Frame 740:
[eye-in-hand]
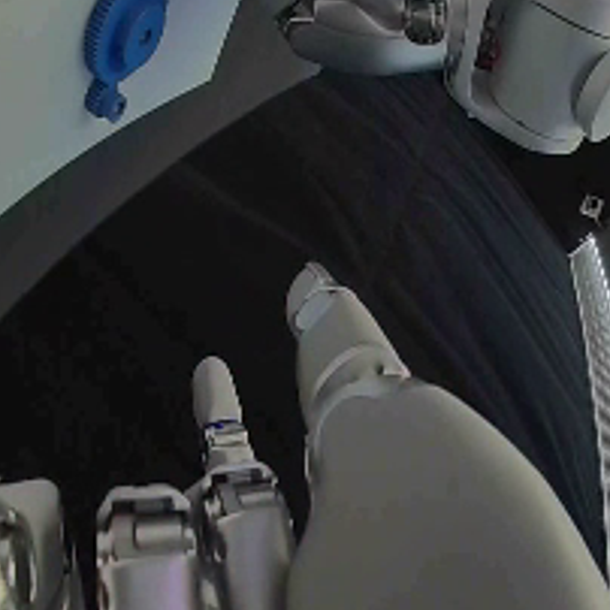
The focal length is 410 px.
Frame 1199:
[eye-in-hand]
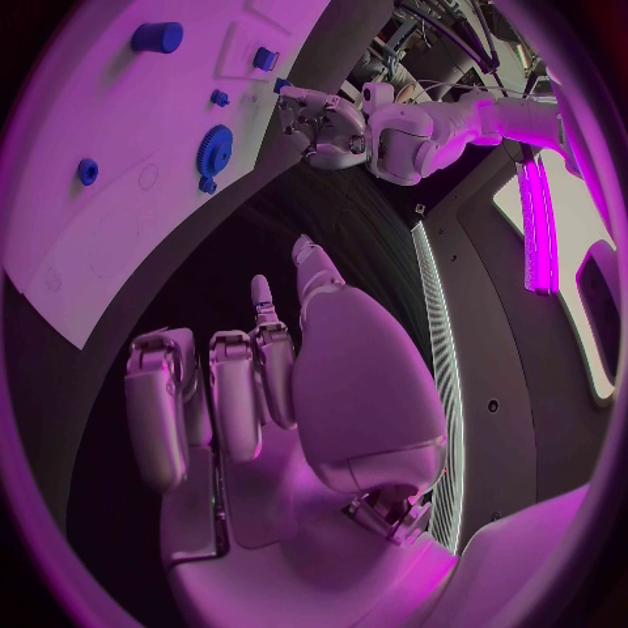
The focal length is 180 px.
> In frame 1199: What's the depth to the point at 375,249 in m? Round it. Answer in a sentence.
It's roughly 1.4 meters from the lens.
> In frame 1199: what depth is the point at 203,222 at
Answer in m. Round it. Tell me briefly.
Roughly 0.3 meters from the viewpoint.
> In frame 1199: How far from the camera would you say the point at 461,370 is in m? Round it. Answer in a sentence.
It's about 1.1 meters away.
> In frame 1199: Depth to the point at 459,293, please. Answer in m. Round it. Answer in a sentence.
It's 1.4 meters away.
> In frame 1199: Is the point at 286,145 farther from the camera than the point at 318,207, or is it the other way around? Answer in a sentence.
The point at 318,207, it's more distant.
